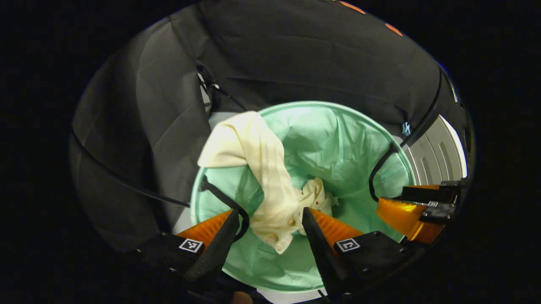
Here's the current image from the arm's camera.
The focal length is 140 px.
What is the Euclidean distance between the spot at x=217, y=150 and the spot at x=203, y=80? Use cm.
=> 74.1 cm
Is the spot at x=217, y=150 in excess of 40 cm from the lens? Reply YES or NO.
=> NO
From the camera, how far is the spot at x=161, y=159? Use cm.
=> 51.3 cm
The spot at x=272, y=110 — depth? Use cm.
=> 24.1 cm
